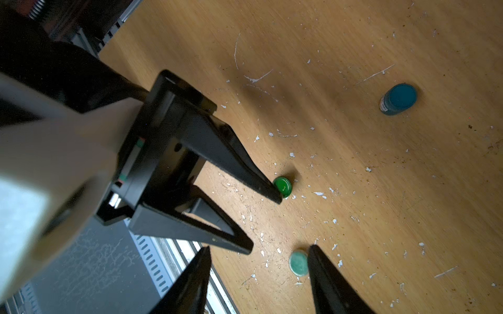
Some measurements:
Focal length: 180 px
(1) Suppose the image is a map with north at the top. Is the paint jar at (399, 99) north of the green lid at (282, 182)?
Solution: yes
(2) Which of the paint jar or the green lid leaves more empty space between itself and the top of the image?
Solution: the green lid
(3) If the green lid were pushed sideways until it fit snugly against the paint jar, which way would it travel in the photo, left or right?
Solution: right
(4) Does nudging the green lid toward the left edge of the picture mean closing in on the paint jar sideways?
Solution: no
